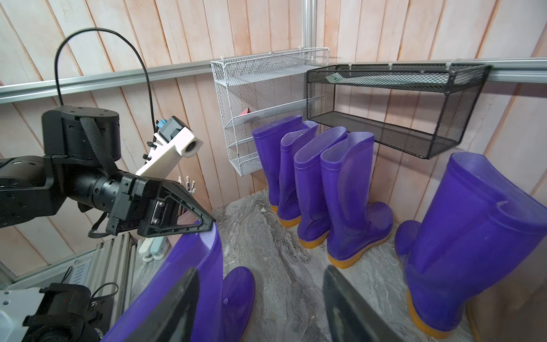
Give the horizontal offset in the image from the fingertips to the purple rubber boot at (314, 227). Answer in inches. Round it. 5 inches right, more or less.
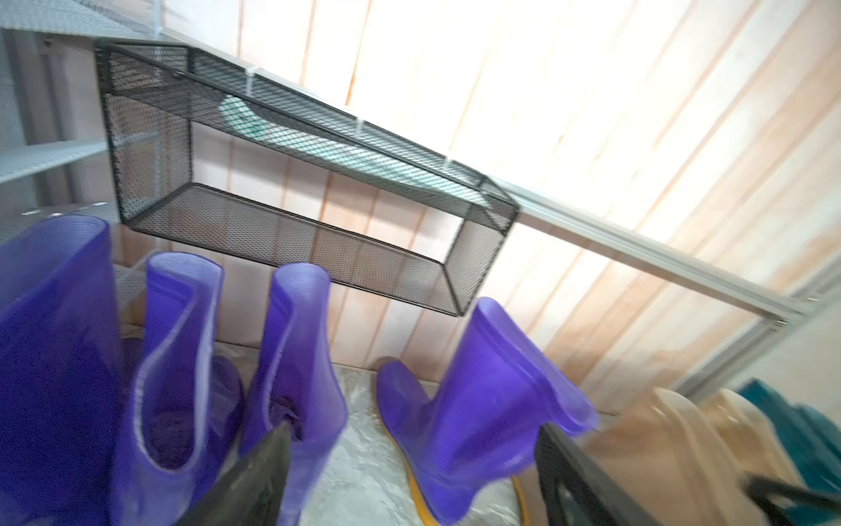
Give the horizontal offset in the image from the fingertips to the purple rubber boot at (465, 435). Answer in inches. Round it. 2 inches right, more or less.
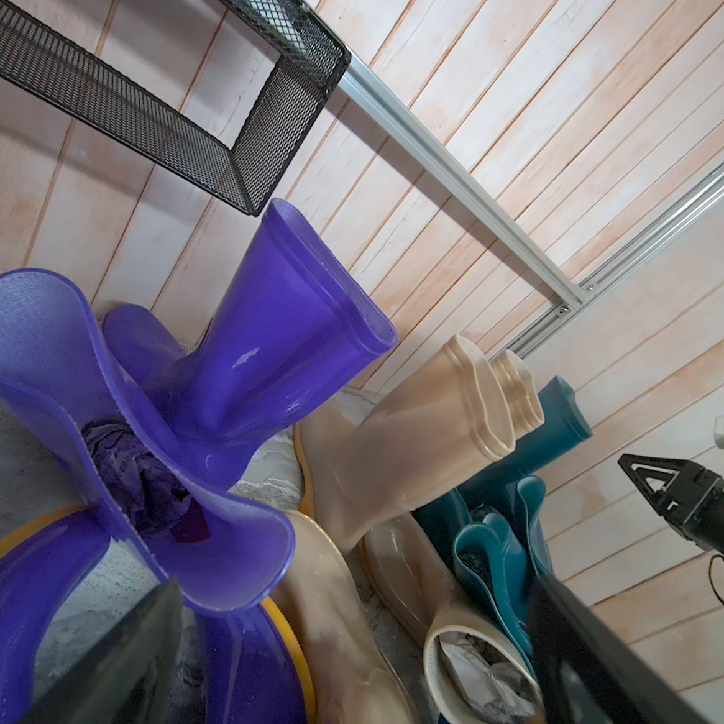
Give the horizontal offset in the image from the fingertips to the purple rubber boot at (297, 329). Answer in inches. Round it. 2 inches left, more or less.
